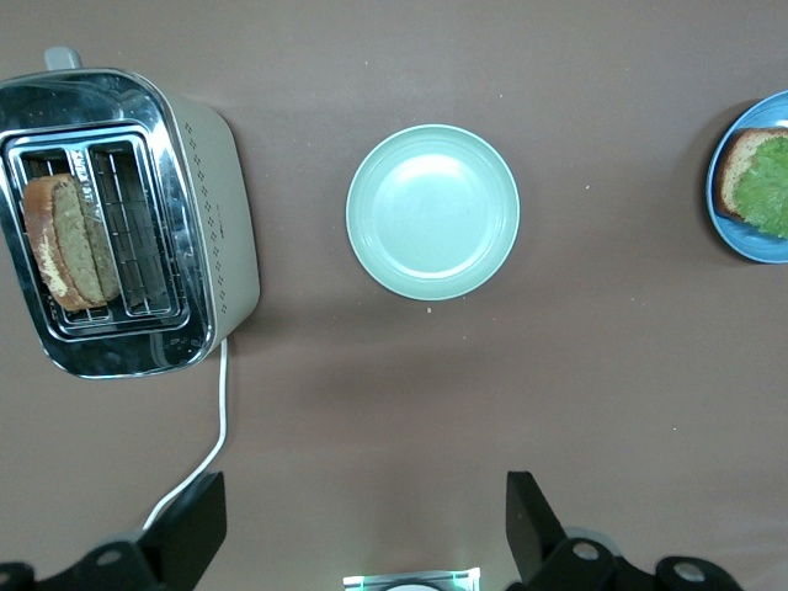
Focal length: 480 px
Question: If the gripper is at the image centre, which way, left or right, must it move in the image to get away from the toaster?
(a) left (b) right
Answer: b

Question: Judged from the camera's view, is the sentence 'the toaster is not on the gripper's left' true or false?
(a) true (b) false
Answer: b

